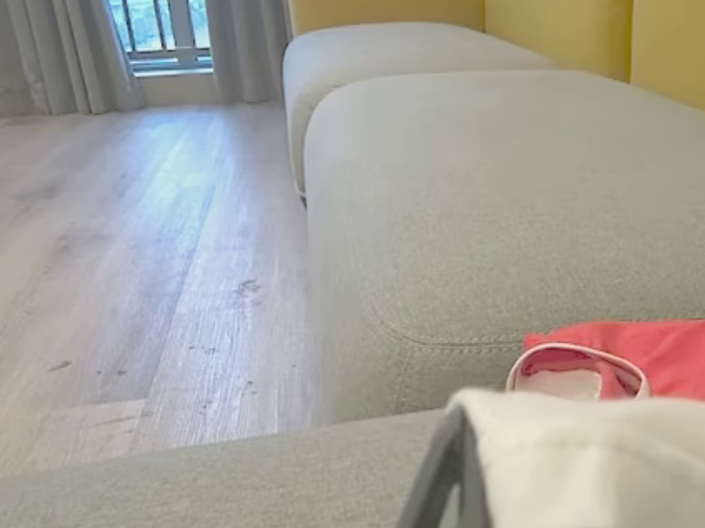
Where along the depth axis is the point at (x=379, y=483), counting from the camera?
=> ~30.1 cm
Tell me the distance from the viewpoint to the point at (x=389, y=280).
=> ~60.2 cm
Depth reading at the point at (x=40, y=254)?
=> ~186.5 cm
The point at (x=207, y=79) is how far from the camera?
=> ~360.9 cm
How far away from the viewer does the point at (x=645, y=17) sit?
=> ~144.0 cm
How long would a straight line from the point at (x=389, y=280) to the point at (x=215, y=477) be?
=> ~29.5 cm
Tell me the distance from the viewpoint to the point at (x=622, y=418).
=> ~8.8 cm
How far off is the point at (x=215, y=477) from whoever took this picture?
=> ~32.8 cm
